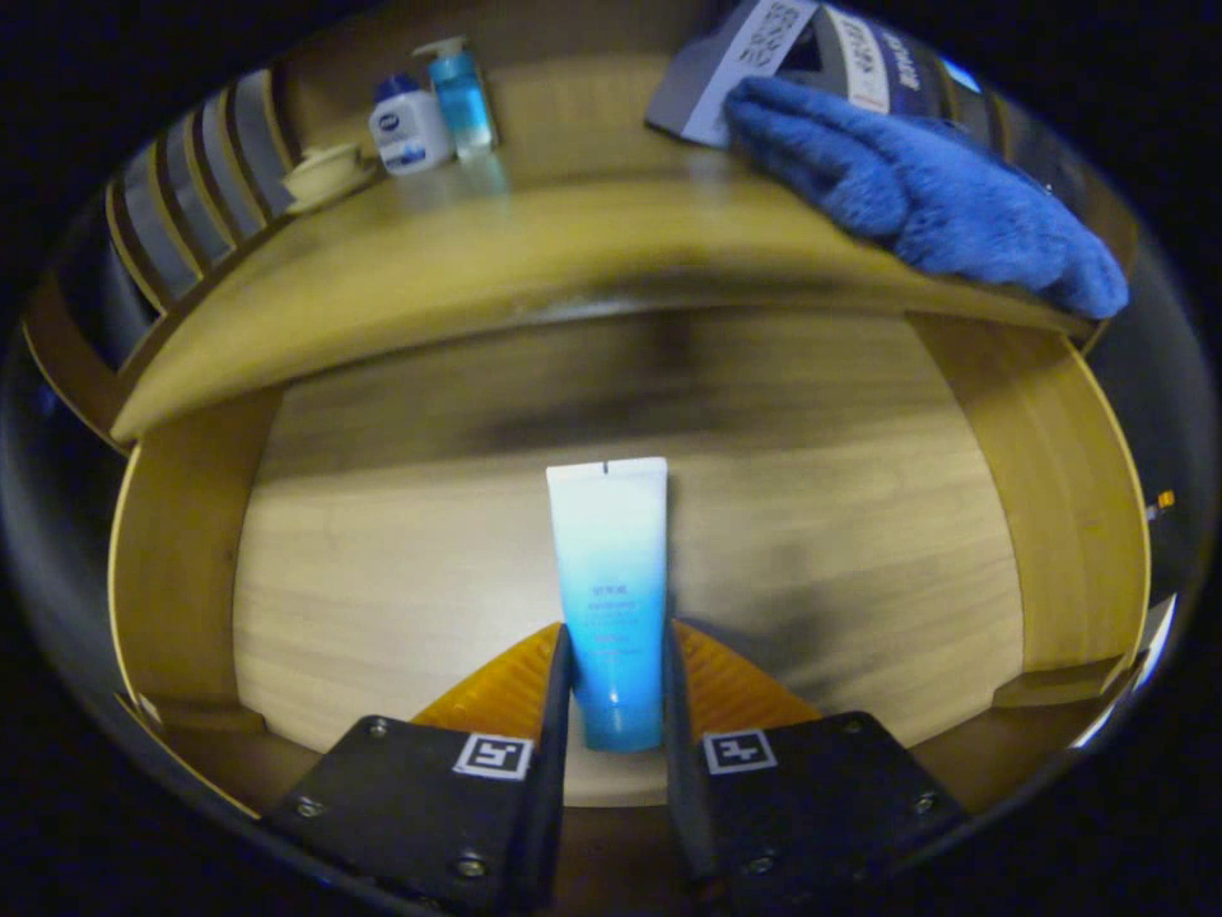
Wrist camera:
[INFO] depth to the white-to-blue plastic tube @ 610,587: 12.7 cm
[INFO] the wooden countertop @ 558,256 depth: 10.5 cm
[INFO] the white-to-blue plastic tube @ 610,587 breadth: 3.4 cm
